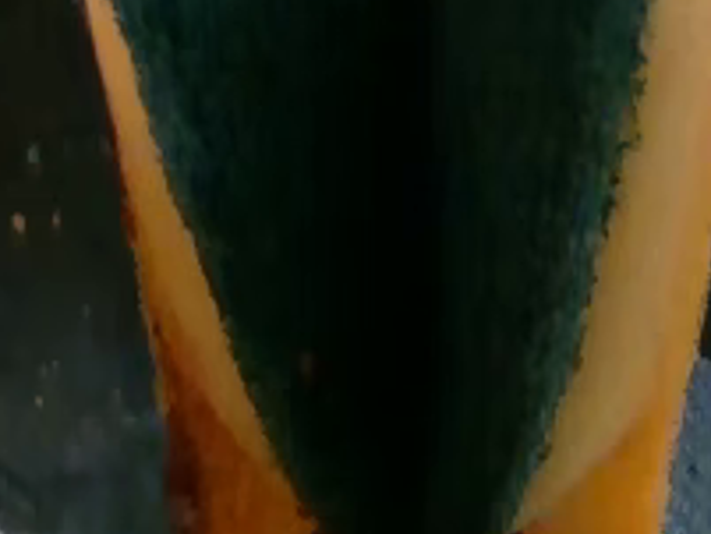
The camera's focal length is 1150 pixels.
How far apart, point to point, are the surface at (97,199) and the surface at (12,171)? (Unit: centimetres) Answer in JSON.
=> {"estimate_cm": 1.7}
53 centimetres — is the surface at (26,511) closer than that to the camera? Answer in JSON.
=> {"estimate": true}
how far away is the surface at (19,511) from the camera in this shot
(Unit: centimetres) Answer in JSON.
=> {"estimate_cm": 23.0}
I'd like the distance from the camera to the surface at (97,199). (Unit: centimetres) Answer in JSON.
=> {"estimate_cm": 22.4}
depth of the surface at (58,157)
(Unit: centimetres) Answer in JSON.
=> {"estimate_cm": 22.2}
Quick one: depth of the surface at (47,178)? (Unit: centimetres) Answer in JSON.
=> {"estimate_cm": 22.3}
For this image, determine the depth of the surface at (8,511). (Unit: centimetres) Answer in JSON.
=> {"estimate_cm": 23.0}
